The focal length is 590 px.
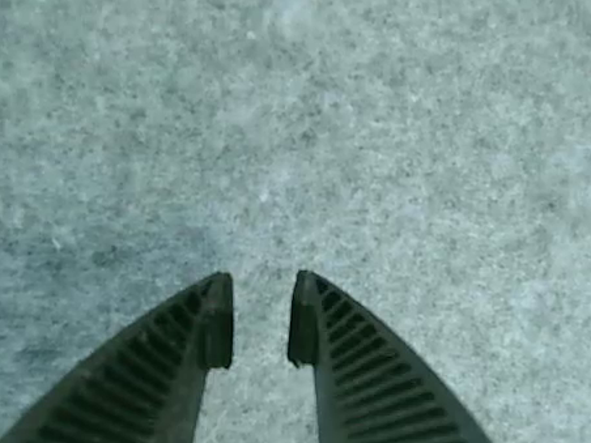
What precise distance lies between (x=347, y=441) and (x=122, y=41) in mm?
113

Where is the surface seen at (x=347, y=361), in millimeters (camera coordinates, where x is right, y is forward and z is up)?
(9, 103, -23)

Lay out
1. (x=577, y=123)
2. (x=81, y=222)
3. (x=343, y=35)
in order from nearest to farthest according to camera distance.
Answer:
1. (x=81, y=222)
2. (x=343, y=35)
3. (x=577, y=123)

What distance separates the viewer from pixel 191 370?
4.06 inches

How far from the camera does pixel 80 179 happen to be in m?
0.15

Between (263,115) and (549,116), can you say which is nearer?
(263,115)

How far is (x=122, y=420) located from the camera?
0.09 m

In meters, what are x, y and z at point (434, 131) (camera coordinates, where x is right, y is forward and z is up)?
(0.042, 0.181, 0.027)

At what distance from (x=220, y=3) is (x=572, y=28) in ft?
0.39

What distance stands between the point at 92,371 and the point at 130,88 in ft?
0.27

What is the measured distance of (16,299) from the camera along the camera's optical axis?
0.14 meters

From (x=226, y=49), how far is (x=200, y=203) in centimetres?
4.3

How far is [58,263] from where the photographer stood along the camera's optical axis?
5.67 inches

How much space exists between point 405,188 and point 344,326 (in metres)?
0.07

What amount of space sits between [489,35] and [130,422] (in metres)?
0.16

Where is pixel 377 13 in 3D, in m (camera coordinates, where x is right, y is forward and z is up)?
(0.024, 0.176, 0.062)

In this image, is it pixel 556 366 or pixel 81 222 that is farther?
pixel 556 366

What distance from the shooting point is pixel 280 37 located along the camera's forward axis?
0.17 m

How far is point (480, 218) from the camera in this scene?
0.607ft

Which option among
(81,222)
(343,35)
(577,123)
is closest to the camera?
(81,222)

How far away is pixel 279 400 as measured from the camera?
16.0 cm

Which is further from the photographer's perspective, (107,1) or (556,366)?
(556,366)

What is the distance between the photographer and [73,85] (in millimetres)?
146
